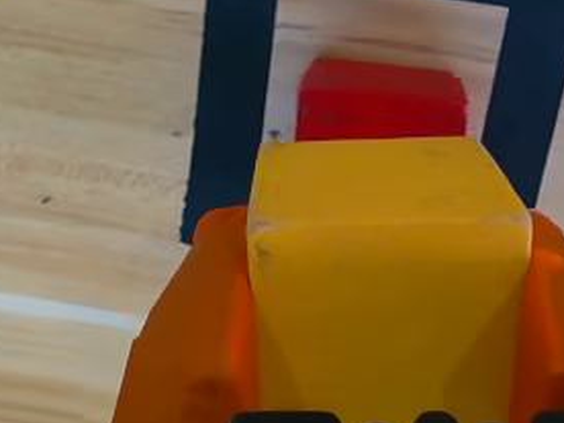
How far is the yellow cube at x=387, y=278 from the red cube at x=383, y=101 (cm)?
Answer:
Roughly 8 centimeters.
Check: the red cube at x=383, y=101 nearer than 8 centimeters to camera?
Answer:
no
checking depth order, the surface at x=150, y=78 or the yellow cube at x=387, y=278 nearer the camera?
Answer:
I'd say the yellow cube at x=387, y=278.
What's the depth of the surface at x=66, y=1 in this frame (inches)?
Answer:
Estimated at 9 inches.
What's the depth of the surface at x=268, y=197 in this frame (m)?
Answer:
Approximately 0.13 meters.
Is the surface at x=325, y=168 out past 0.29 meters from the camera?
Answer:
no
